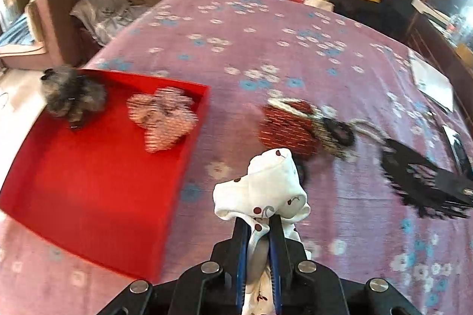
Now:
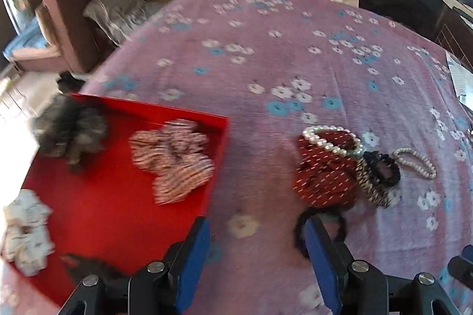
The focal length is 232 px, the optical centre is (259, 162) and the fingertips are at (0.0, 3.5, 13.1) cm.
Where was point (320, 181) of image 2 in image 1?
[283, 133]
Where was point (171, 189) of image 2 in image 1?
[161, 135]
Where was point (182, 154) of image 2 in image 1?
[171, 110]
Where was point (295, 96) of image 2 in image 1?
[264, 77]
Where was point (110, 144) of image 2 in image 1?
[107, 108]
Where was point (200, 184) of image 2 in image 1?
[186, 131]
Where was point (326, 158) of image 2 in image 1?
[289, 117]
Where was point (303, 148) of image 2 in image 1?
[269, 110]
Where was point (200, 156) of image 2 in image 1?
[186, 112]
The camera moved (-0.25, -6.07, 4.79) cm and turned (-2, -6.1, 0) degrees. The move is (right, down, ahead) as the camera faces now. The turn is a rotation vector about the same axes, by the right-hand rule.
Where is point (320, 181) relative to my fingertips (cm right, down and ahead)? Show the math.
Same point in image 1: (283, 133)
Lens distortion: small
Without the rotation = (283, 133) rotated by (2, 6.1, 0) degrees = (309, 124)
Parallax in y = 124 − 181 = -57 px
Pixels from centre = 124 − 162 = -38 px
Depth = (focal length × move down − pixels from centre × move ahead) ÷ parallax = (232 × (-6.07) − (-38) × 4.79) ÷ (-57) = (-1408.24 − (-182.02)) ÷ (-57) = -1226.22 ÷ (-57) = 21.5 cm
Right of the camera ≈ 5.9 cm
Down from the camera ≈ 1.8 cm
Offset = (right, down, depth) − fingertips = (5.9, 1.8, 21.5) − (0.0, 3.5, 13.1) = (5.9, -1.7, 8.4) cm
Between the fingers? no
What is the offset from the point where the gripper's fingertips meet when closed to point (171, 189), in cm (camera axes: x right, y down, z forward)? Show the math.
Same point in image 1: (161, 135)
Lens distortion: small
Without the rotation = (161, 135) rotated by (2, 6.1, 0) degrees = (189, 128)
Parallax in y = 128 − 189 = -61 px
Pixels from centre = 128 − 162 = -34 px
Depth = (focal length × move down − pixels from centre × move ahead) ÷ parallax = (232 × (-6.07) − (-34) × 4.79) ÷ (-61) = (-1408.24 − (-162.86)) ÷ (-61) = -1245.38 ÷ (-61) = 20.4 cm
Right of the camera ≈ -8.2 cm
Down from the camera ≈ 2.6 cm
Offset = (right, down, depth) − fingertips = (-8.2, 2.6, 20.4) − (0.0, 3.5, 13.1) = (-8.2, -0.9, 7.3) cm
Between the fingers? no
